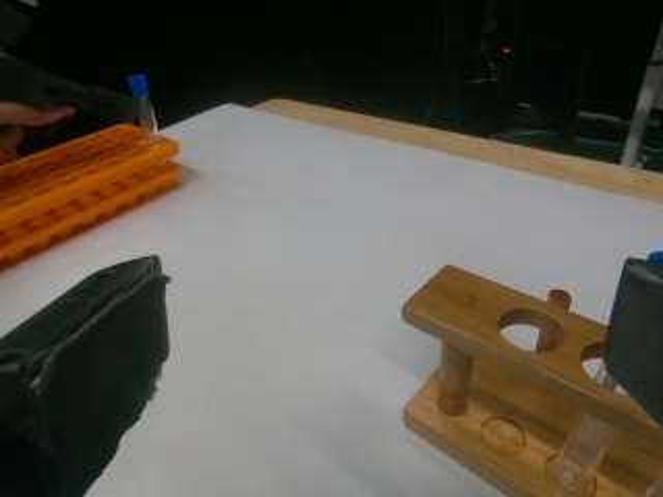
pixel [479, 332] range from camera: 164mm.
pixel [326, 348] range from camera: 280mm.
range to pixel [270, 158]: 525mm.
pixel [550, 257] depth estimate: 325mm.
